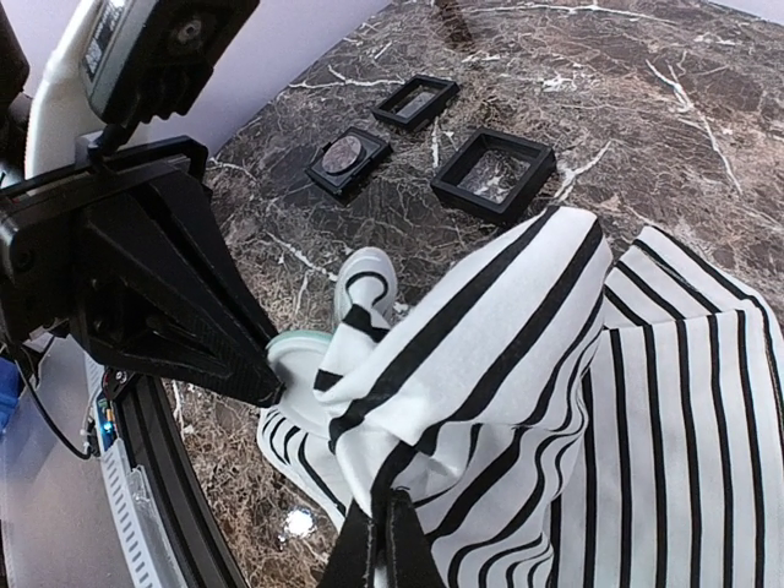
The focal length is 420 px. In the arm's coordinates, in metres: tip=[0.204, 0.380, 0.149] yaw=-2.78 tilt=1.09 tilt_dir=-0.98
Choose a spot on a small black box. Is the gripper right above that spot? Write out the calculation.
Small black box: at (491, 180)
Going straight down, the gripper lands at: (487, 523)
Offset right in the picture ≈ 0.036 m
Offset up in the picture ≈ 0.232 m
Picture right, in the arm's axes = (cos(yaw), sin(yaw)) = (cos(-2.78), sin(-2.78)) = (-0.935, -0.354)
Picture up, in the arm's axes = (-sin(yaw), cos(yaw)) = (0.354, -0.935)
Move = offset right × picture right + offset up × picture up = 0.036 × (-0.935, -0.354) + 0.232 × (0.354, -0.935) = (0.048, -0.230) m
Goal = tip + move = (0.204, 0.380) + (0.048, -0.230) = (0.252, 0.150) m
Distance to move = √(0.048² + (-0.230)²) = 0.235 m
Lined up (within 0.02 m)? 0.235 ≥ 0.02, so no
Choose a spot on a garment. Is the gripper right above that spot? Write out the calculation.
Garment: at (545, 379)
Going straight down, the gripper lands at: (487, 523)
Offset right in the picture ≈ 0.042 m
Offset up in the picture ≈ 0.030 m
Picture right, in the arm's axes = (cos(yaw), sin(yaw)) = (cos(-2.78), sin(-2.78)) = (-0.935, -0.354)
Picture up, in the arm's axes = (-sin(yaw), cos(yaw)) = (0.354, -0.935)
Move = offset right × picture right + offset up × picture up = 0.042 × (-0.935, -0.354) + 0.030 × (0.354, -0.935) = (-0.029, -0.043) m
Goal = tip + move = (0.204, 0.380) + (-0.029, -0.043) = (0.175, 0.337) m
Distance to move = √((-0.029)² + (-0.043)²) = 0.052 m
Lined up (within 0.02 m)? 0.052 ≥ 0.02, so no
